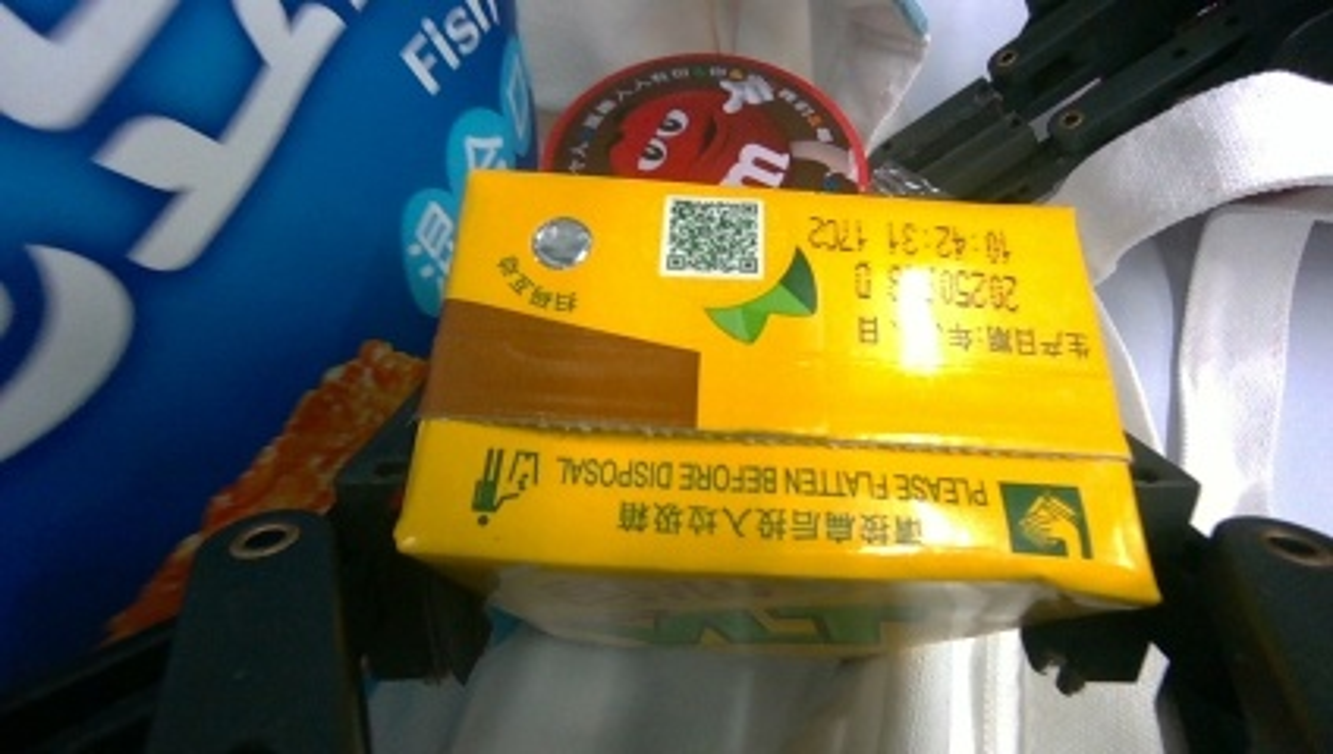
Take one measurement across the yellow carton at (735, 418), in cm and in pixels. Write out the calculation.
Real span ≈ 7.1 cm
Opposite edges: (425, 398), (1124, 444)
Span in pixels = √((1124 − 425)² + (444 − 398)²) = 701 px
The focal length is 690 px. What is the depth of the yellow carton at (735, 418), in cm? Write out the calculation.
Distance from the camera = focal length × real span / span in pixels = 690 × 7.1 / 701 = 7.0 cm
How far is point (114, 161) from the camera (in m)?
0.056
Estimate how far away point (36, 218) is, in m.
0.051
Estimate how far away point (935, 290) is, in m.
0.075
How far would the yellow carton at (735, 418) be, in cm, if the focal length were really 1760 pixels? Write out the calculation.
Distance from the camera = focal length × real span / span in pixels = 1760 × 7.1 / 701 = 17.8 cm
